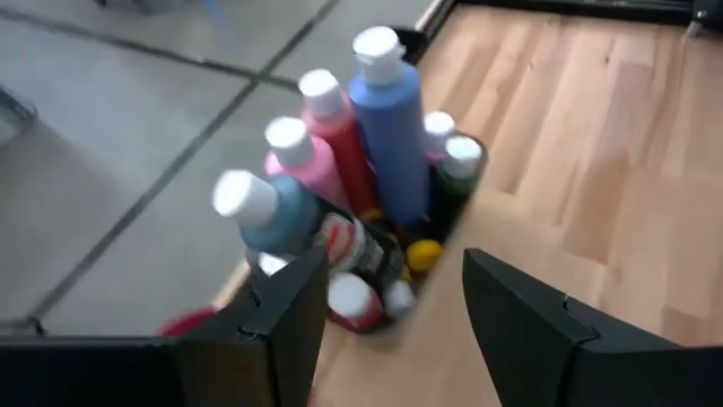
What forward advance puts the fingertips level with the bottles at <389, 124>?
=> It's 0.151 metres.
